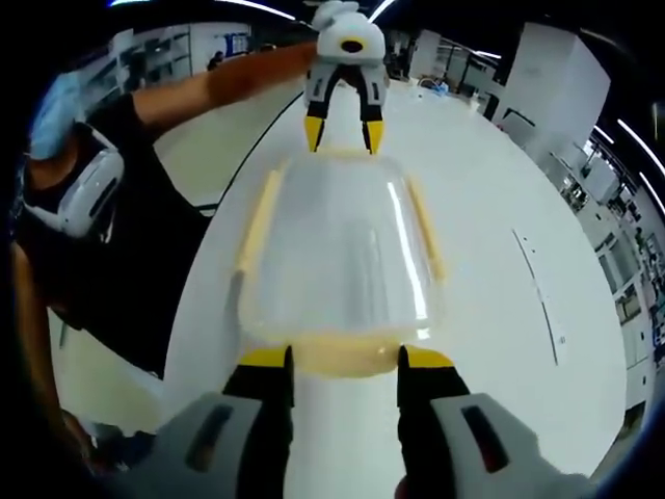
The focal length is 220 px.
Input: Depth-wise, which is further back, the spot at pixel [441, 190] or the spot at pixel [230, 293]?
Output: The spot at pixel [441, 190]
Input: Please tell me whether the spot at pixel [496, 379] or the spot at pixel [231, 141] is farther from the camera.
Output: The spot at pixel [231, 141]
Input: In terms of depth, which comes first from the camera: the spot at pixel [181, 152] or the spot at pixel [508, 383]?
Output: The spot at pixel [508, 383]
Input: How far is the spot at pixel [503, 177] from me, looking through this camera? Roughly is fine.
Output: 52 centimeters
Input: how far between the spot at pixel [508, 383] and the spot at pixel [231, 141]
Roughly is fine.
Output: 247 centimeters
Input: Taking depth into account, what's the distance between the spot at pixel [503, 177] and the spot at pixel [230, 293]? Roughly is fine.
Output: 74 centimeters
